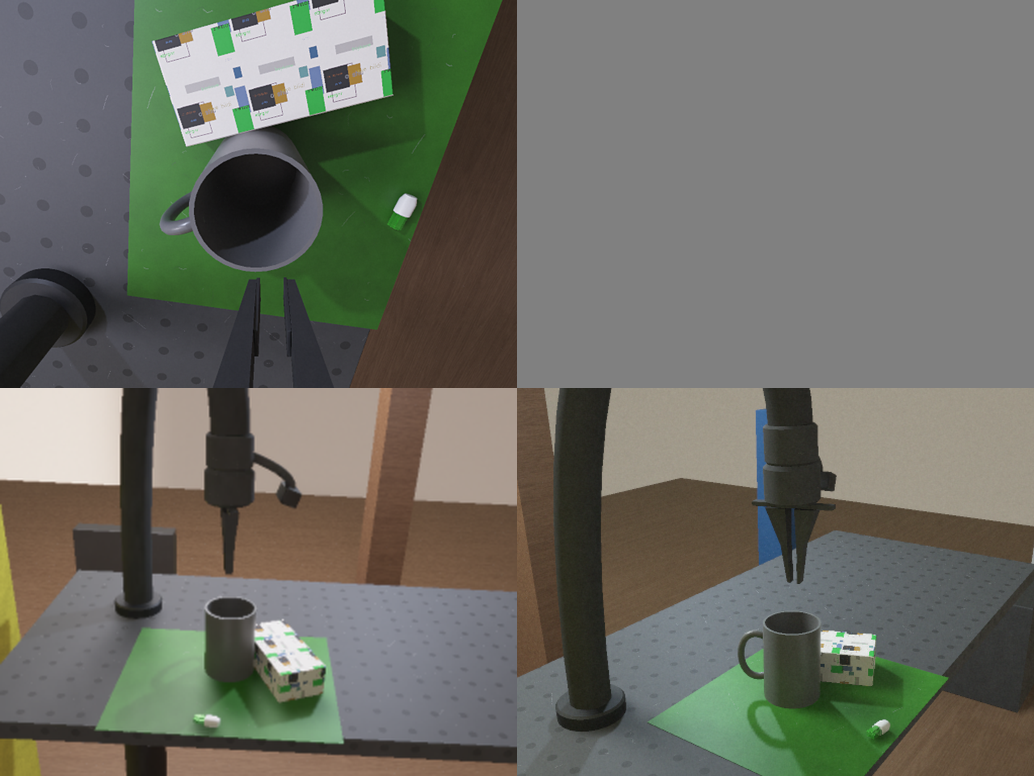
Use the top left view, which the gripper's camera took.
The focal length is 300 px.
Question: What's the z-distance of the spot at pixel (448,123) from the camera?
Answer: 10.6 inches.

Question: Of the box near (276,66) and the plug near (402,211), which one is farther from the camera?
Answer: The plug.

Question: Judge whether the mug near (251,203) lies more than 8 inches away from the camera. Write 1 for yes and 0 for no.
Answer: 1

